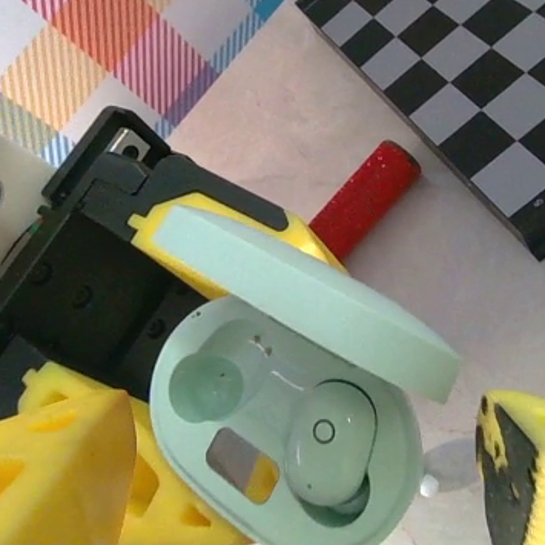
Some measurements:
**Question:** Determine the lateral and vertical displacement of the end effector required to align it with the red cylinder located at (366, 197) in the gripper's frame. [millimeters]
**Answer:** right 51, then down 133

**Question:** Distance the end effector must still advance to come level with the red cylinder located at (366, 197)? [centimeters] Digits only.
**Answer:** 34.4

